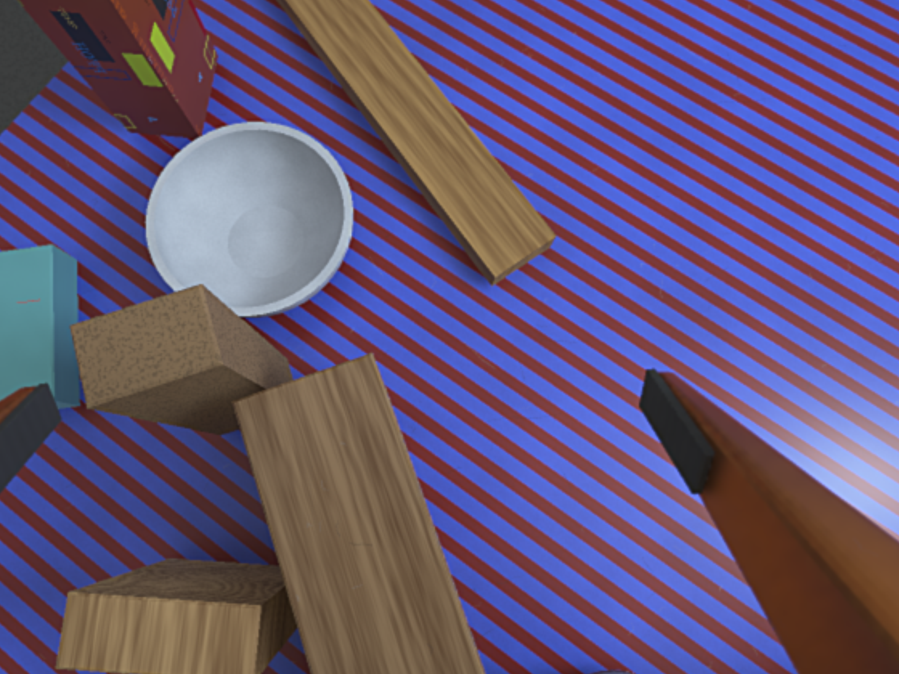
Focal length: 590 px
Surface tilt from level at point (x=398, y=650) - 0 degrees
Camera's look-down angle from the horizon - 76 degrees
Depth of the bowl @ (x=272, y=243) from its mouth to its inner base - 1.1 in
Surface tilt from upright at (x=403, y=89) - 90 degrees
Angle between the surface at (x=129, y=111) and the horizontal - 90 degrees
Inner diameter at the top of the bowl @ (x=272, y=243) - 3.1 in
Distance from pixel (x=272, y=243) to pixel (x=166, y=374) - 5.1 in
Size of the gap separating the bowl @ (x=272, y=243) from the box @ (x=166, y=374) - 0.5 in
